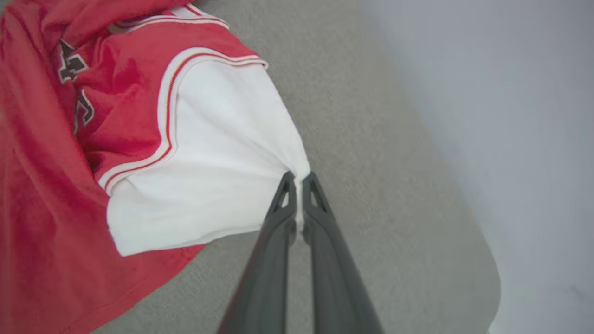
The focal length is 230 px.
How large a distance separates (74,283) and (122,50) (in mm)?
202

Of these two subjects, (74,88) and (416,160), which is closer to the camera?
(74,88)

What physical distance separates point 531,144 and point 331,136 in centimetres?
33.6

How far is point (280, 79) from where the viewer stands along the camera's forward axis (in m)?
0.25

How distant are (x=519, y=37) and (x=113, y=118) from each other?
0.47m

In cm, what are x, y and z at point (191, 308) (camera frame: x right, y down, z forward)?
(-10.1, 14.0, 21.5)

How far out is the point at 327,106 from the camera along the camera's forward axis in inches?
10.45

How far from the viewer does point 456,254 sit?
32.4cm

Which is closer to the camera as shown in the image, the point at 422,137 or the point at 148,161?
the point at 148,161

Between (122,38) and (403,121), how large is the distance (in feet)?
1.05

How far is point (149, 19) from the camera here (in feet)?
0.65

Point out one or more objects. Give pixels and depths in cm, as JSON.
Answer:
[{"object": "red garment", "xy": [135, 121], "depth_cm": 17.3}]

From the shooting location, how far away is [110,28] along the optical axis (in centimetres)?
19.0

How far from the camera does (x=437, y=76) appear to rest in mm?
396

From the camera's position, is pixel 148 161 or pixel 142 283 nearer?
pixel 148 161

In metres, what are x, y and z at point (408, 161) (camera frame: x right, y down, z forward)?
(0.152, -0.005, 0.304)

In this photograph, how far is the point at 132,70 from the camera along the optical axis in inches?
6.87

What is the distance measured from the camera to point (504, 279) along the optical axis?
0.51m
